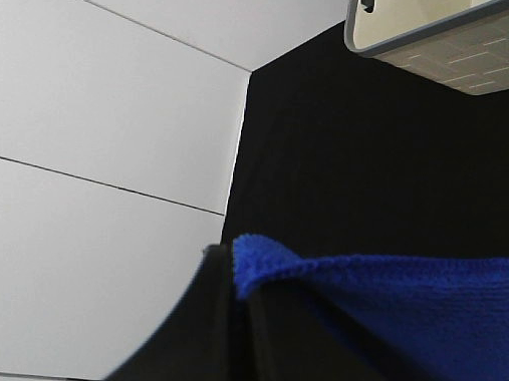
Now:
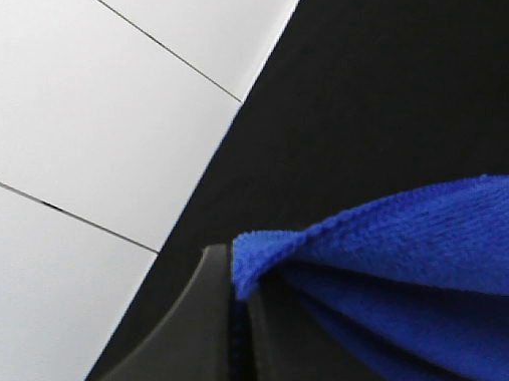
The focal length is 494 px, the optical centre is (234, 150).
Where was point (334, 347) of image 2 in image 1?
on the gripper
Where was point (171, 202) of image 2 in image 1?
hidden
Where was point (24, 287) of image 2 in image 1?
out of view
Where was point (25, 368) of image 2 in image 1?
out of view
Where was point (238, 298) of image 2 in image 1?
on the gripper
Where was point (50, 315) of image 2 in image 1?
out of view
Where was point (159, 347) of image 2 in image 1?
on the gripper
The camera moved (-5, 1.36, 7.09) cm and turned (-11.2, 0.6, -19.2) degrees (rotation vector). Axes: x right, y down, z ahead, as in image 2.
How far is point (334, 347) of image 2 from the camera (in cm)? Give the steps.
In image 1: it moves with the camera, so can't triangulate
Estimated depth ≈ 7.5 cm
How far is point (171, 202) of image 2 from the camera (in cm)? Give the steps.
In image 1: hidden, so can't triangulate
Estimated depth ≈ 83.7 cm
